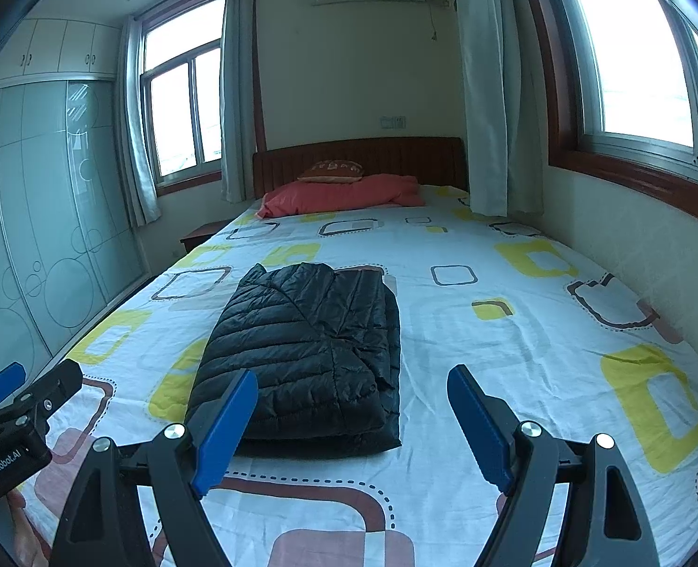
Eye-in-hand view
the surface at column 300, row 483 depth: 25 cm
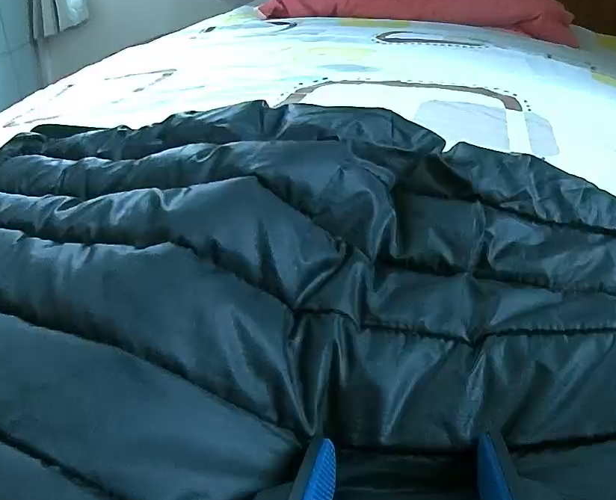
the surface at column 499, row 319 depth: 12 cm
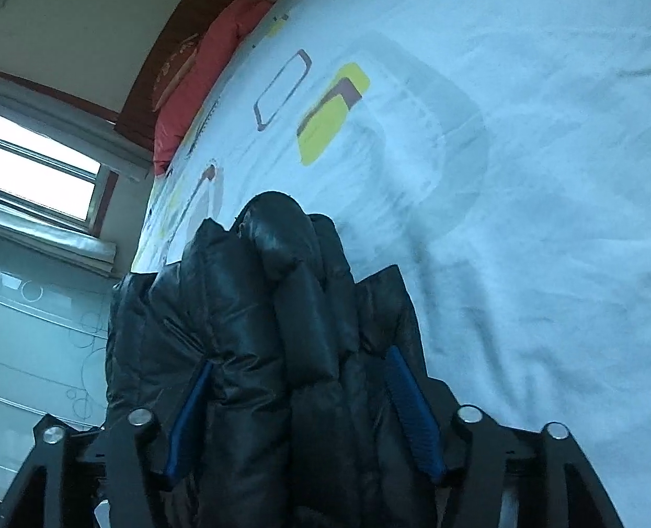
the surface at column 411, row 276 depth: 13 cm
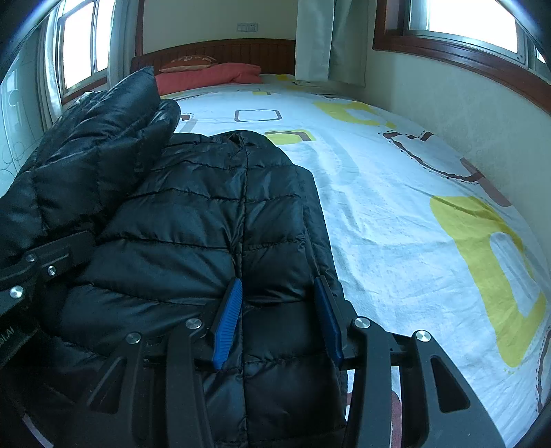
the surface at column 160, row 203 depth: 14 cm
